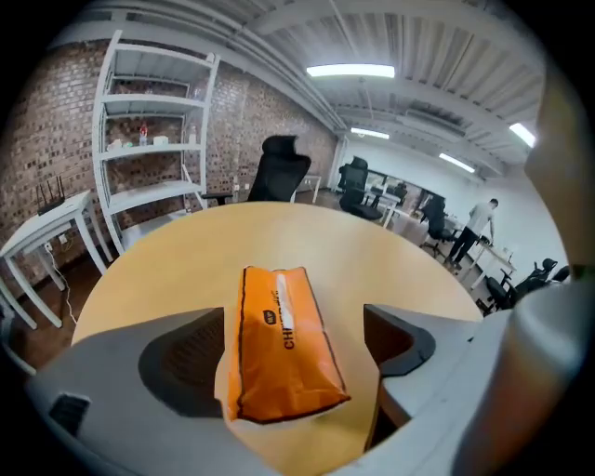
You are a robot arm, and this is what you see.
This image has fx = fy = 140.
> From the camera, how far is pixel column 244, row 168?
About 227.0 cm.
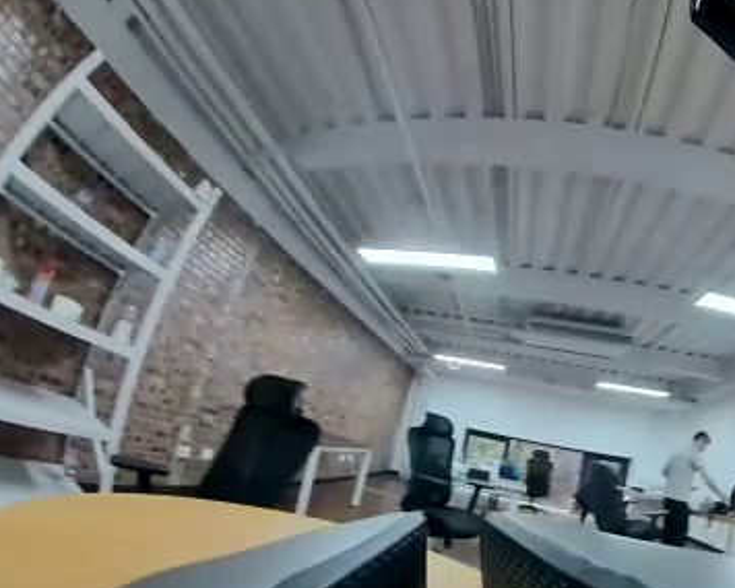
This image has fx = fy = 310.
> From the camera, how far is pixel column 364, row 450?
About 330.8 cm.
